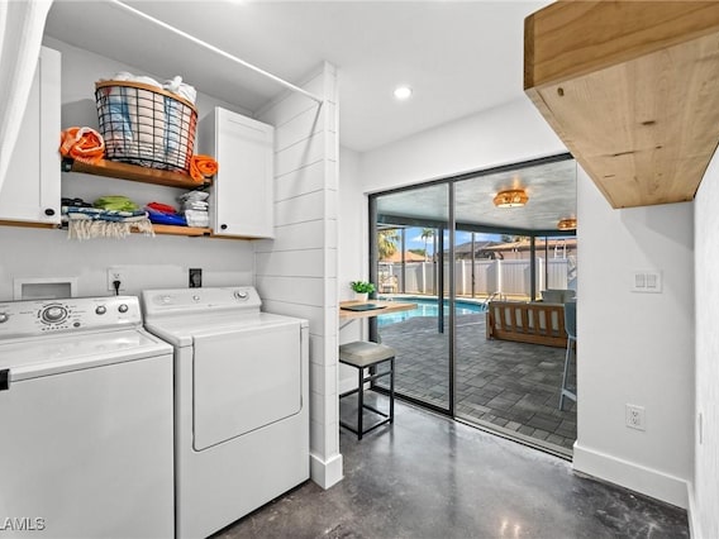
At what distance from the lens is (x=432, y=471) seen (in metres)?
2.15

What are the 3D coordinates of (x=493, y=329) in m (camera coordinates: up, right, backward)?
(-0.94, 2.10, -5.30)

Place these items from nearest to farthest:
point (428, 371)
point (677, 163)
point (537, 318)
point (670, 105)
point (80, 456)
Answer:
point (670, 105) → point (677, 163) → point (80, 456) → point (428, 371) → point (537, 318)

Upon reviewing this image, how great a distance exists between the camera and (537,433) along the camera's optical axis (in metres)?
2.60

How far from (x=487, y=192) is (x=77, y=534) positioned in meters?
3.90

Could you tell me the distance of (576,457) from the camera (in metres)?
2.13

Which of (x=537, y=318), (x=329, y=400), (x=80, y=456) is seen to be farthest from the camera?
(x=537, y=318)

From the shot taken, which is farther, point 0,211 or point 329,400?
point 329,400

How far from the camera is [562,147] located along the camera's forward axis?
7.21ft

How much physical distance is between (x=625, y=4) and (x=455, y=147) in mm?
2416

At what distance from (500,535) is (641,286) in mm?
1538

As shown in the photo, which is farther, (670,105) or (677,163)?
(677,163)

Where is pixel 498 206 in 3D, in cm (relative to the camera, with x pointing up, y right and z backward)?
(70, 156, -378)

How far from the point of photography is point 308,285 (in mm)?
2192

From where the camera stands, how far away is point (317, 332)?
214 cm

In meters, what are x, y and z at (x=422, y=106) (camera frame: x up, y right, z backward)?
(1.25, 0.49, -2.60)

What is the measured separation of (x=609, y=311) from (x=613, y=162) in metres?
1.31

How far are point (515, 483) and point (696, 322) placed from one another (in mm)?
1300

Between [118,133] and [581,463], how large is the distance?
326cm

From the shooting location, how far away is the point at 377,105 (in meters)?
2.60

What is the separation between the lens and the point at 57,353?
1.39 metres

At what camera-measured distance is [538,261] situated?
3753 mm

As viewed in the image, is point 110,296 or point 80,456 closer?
point 80,456
